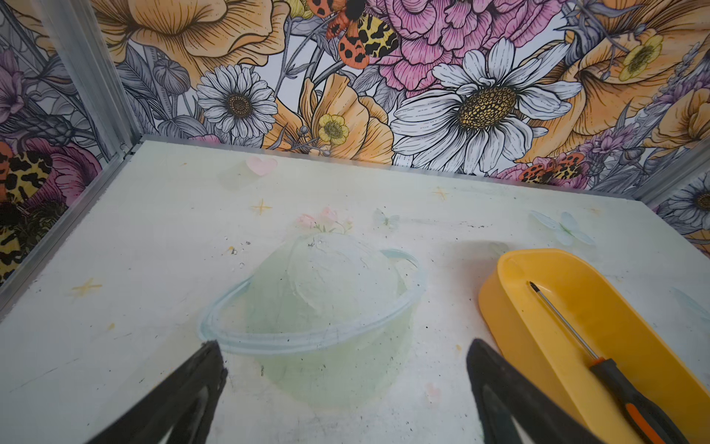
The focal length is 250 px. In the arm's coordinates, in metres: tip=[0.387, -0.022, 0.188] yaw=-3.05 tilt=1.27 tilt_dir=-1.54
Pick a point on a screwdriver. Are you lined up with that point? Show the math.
Screwdriver: pixel (615, 380)
Going straight down, the gripper lands at: (308, 432)
Offset right in the image ≈ 0.353 m
Offset up in the image ≈ 0.045 m
Image right, in the arm's axes = (cos(yaw), sin(yaw)) = (cos(-3.05), sin(-3.05)) = (-0.996, -0.091)
Image up, in the arm's axes = (-sin(yaw), cos(yaw)) = (0.091, -0.996)
Move = offset right × image right + offset up × image up = 0.353 × (-0.996, -0.091) + 0.045 × (0.091, -0.996) = (-0.347, -0.077) m
Target = tip + move = (0.387, -0.022) + (-0.347, -0.077) = (0.040, -0.099) m
Distance to move = √((-0.347)² + (-0.077)²) = 0.355 m
Lined up (within 0.02 m)? 0.355 ≥ 0.02, so no
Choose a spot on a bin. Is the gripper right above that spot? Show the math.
Bin: pixel (499, 307)
Going straight down, the gripper lands at: (308, 432)
Offset right in the image ≈ 0.214 m
Offset up in the image ≈ 0.105 m
Image right, in the arm's axes = (cos(yaw), sin(yaw)) = (cos(-3.05), sin(-3.05)) = (-0.996, -0.091)
Image up, in the arm's axes = (-sin(yaw), cos(yaw)) = (0.091, -0.996)
Move = offset right × image right + offset up × image up = 0.214 × (-0.996, -0.091) + 0.105 × (0.091, -0.996) = (-0.204, -0.124) m
Target = tip + move = (0.387, -0.022) + (-0.204, -0.124) = (0.183, -0.146) m
Distance to move = √((-0.204)² + (-0.124)²) = 0.239 m
Lined up (within 0.02 m)? 0.239 ≥ 0.02, so no
